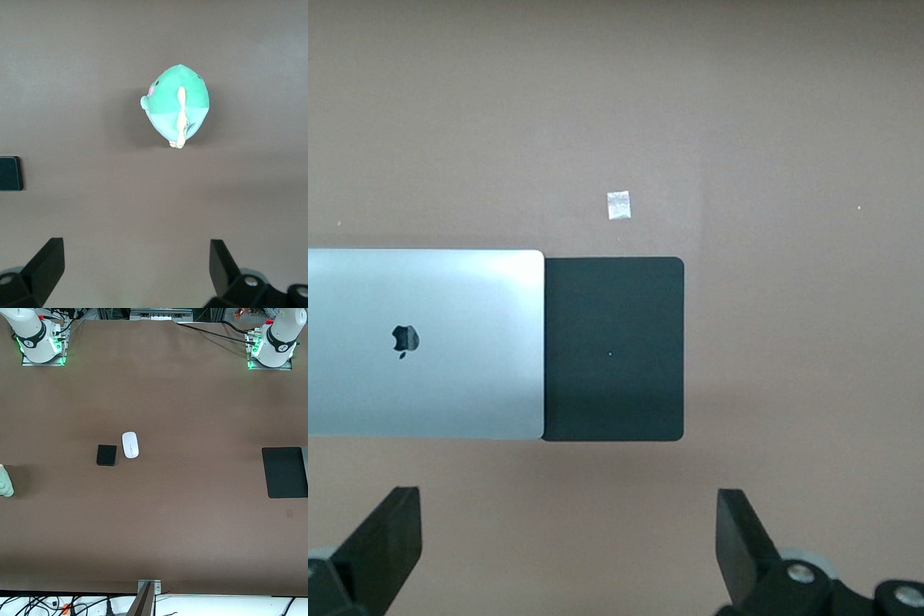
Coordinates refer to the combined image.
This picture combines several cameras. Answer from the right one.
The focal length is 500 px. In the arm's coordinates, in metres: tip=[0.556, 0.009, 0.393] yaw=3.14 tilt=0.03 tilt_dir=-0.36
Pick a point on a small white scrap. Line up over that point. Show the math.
Small white scrap: pixel (621, 205)
Going straight down, the gripper lands at: (603, 339)
Error right in the image ≈ 0.022 m
Error up in the image ≈ 0.146 m
Image right, in the arm's axes = (cos(yaw), sin(yaw)) = (cos(3.14), sin(3.14)) = (-1.000, 0.002)
Image up, in the arm's axes = (-sin(yaw), cos(yaw)) = (-0.002, -1.000)
Move = error right × image right + error up × image up = 0.022 × (-1.000, 0.002) + 0.146 × (-0.002, -1.000) = (-0.022, -0.146) m
Target = tip + move = (0.556, 0.009) + (-0.022, -0.146) = (0.534, -0.137) m
Distance to move = √((-0.022)² + (-0.146)²) = 0.148 m
Lined up before moving (within 0.02 m)? 0.148 ≥ 0.02, so no
